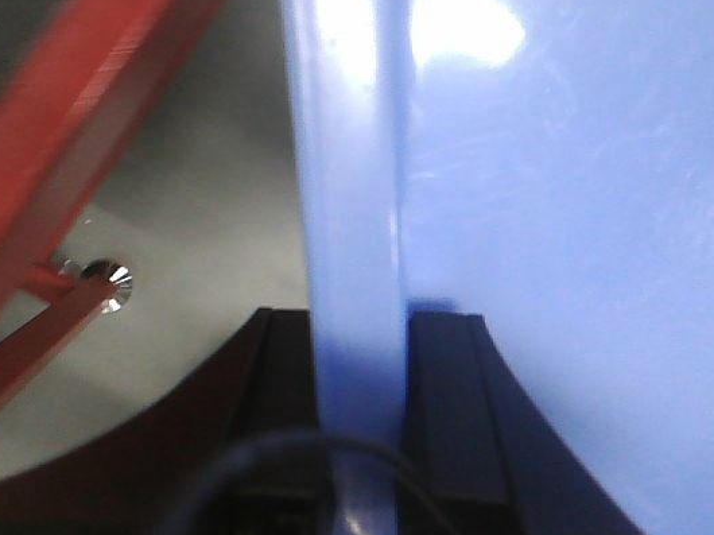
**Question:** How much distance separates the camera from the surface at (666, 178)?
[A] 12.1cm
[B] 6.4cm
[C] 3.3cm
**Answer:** [A] 12.1cm

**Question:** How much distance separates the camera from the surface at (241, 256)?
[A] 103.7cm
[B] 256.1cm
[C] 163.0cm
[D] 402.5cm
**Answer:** [A] 103.7cm

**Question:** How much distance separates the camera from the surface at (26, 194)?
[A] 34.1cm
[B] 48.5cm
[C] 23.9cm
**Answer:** [C] 23.9cm

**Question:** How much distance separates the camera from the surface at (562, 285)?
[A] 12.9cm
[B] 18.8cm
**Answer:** [A] 12.9cm

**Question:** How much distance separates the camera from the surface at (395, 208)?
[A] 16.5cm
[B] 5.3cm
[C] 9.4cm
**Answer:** [C] 9.4cm

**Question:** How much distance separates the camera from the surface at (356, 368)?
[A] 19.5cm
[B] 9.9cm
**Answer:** [B] 9.9cm

